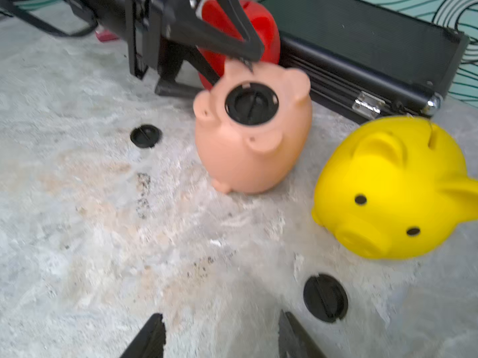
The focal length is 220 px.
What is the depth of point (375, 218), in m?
0.16
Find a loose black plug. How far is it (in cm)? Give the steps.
Location: (324, 302)
Endpoints: (305, 305), (345, 291)
Size in the image = sqrt((345 - 305)^2 + (305 - 291)^2) = 42 px
True size ≈ 3.8 cm
Distance from the camera = focal length * true size / size in the image = 220 * 3.8 / 42 = 19.9 cm
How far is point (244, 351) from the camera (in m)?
0.18
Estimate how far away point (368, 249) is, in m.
0.17
